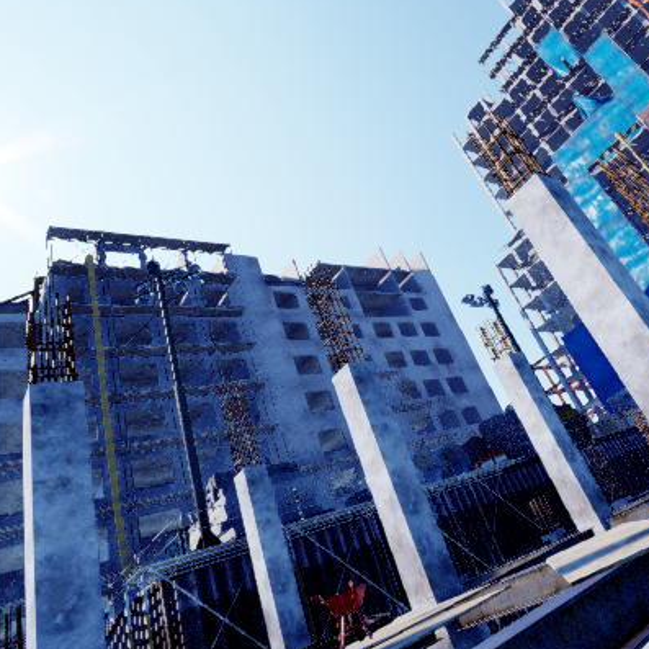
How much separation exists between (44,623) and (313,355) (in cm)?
4942

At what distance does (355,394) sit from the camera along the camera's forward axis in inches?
387

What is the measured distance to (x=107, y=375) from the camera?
44.0m

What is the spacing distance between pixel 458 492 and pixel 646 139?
199 ft

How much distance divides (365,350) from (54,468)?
5310cm

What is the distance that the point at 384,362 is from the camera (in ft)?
196

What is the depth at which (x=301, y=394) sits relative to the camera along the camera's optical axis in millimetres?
51802

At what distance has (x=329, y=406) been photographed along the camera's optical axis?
59.6m

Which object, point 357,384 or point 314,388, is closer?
point 357,384

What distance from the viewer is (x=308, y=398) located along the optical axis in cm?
5528

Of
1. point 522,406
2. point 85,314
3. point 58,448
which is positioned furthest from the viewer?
point 85,314

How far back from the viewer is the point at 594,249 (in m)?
6.00

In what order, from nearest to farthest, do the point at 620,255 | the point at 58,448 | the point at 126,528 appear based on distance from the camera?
the point at 58,448 < the point at 126,528 < the point at 620,255

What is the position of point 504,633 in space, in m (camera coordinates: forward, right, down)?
(2.89, 0.98, 1.63)

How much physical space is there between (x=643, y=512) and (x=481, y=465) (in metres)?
16.4

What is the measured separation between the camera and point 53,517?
6568 millimetres

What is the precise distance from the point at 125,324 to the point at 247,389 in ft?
38.9

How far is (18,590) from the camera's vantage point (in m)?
34.6

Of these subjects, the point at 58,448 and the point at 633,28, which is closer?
the point at 58,448

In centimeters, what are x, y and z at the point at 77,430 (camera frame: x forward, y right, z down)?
(718, -303, 127)

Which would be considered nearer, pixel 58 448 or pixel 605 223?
pixel 58 448

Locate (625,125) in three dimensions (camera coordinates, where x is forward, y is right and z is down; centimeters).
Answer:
(6225, 3965, -2626)

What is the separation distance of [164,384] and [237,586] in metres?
31.2
